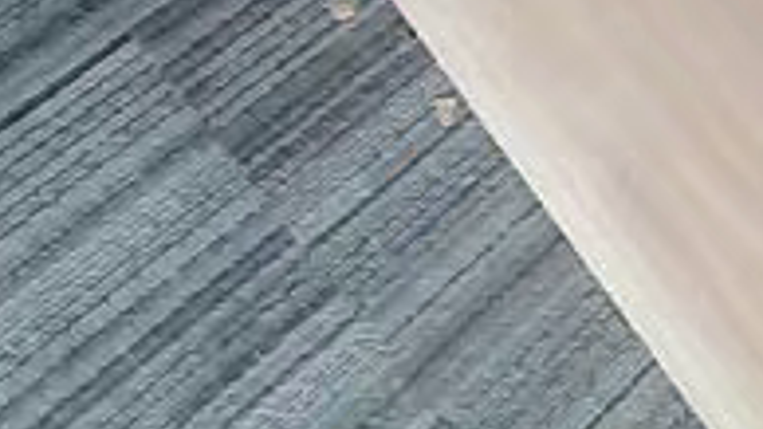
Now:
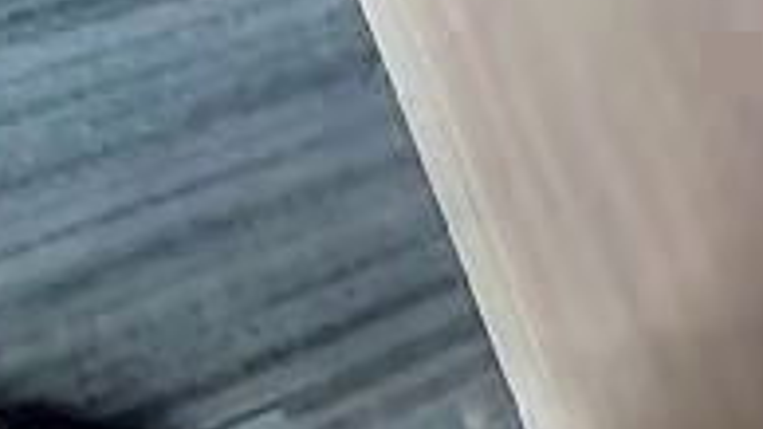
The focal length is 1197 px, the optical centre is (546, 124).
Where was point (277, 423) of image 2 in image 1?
[136, 52]
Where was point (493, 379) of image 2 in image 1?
out of view
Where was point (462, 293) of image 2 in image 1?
out of view
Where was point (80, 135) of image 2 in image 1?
out of view
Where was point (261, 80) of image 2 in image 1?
out of view
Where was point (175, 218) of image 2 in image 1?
out of view
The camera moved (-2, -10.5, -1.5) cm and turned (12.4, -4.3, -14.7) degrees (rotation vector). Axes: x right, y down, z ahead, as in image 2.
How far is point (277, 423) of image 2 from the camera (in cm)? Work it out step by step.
In image 1: (136, 52)
Lens distortion: small
Without the rotation = (136, 52) rotated by (-12.4, 4.3, 14.7) degrees = (231, 220)
Shift in y = 220 - 423 = -203 px
Pixels from centre = 220 - 124 = 96 px
Depth = (focal length × move down - pixels from centre × move ahead) / shift = (1197 × (-10.5) - 96 × (-1.5)) / (-203) = (-12568.5 - (-144)) / (-203) = -12424.5 / (-203) = 61.2 cm
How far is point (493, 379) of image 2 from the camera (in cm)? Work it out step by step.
In image 1: out of view, so can't triangulate
Depth by eye ≈ 66.3 cm
